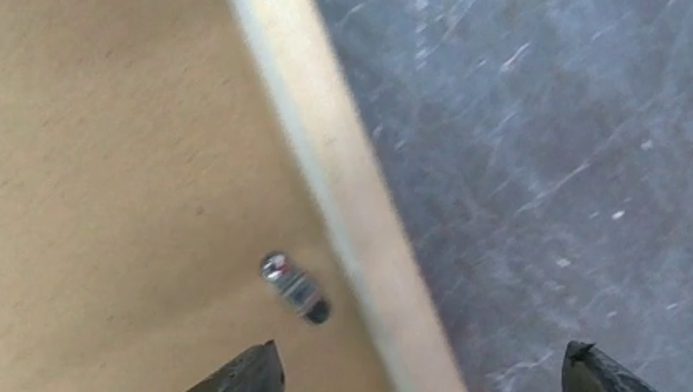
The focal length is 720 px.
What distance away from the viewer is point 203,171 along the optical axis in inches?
6.81

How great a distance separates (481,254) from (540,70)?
59 mm

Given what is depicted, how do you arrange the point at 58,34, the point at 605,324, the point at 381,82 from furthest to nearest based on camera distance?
the point at 605,324 → the point at 381,82 → the point at 58,34

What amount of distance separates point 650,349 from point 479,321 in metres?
0.08

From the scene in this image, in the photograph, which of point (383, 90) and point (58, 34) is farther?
point (383, 90)

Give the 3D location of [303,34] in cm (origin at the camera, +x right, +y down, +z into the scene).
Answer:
(-0.9, -3.6, 16.9)

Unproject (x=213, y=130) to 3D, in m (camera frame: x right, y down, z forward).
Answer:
(-0.030, -0.015, 0.173)

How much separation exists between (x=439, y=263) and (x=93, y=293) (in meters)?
0.09

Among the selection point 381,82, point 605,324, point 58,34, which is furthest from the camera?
point 605,324

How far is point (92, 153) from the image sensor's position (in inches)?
6.43

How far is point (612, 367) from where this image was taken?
4.61 inches

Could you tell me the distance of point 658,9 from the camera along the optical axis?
236 mm

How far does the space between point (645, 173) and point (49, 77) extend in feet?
0.59

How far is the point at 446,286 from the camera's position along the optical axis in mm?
210

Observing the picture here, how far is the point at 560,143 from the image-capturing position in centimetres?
22.3

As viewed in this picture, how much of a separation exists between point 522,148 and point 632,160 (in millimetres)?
46

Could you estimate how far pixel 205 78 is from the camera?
0.565ft

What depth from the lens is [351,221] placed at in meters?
0.18

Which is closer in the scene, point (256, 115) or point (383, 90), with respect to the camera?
point (256, 115)

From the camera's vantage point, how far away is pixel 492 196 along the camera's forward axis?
215 millimetres

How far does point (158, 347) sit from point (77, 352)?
0.02 metres

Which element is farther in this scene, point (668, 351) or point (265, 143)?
point (668, 351)

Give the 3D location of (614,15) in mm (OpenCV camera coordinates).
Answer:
(86, -58, 229)
